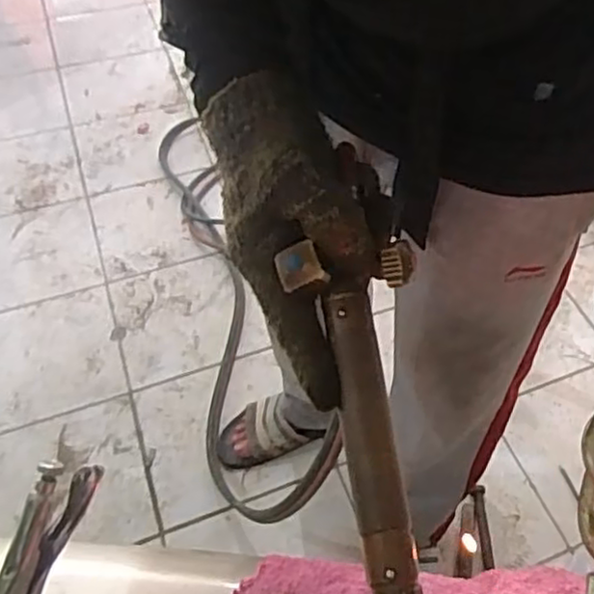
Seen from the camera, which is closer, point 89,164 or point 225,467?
point 225,467

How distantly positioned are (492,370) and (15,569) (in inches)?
17.23

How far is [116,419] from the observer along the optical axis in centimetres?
141.7

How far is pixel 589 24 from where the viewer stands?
0.408 m

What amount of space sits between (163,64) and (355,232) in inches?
84.68

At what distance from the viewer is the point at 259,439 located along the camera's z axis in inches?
49.38

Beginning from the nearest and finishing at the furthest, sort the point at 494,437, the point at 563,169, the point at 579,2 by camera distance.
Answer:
the point at 579,2, the point at 563,169, the point at 494,437

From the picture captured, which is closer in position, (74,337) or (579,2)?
(579,2)

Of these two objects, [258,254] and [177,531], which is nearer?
[258,254]

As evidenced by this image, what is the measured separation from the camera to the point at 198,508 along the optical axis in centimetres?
126.2

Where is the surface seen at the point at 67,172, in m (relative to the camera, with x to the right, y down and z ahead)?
(-0.583, -0.329, 2.009)

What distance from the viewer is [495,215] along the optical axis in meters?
0.513

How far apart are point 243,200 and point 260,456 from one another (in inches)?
36.77

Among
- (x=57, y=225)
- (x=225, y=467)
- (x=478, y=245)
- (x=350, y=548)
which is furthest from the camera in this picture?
(x=57, y=225)

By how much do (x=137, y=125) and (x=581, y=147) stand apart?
179.6cm

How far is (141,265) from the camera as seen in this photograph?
1705 mm

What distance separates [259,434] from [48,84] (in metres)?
1.605

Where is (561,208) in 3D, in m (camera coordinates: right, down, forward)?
(0.204, -0.069, 0.499)

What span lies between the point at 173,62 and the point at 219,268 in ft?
3.315

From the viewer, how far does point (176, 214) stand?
1.805 m

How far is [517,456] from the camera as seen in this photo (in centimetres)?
119.9

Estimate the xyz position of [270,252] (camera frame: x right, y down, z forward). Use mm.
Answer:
(-11, -23, 367)

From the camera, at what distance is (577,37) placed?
0.415 metres
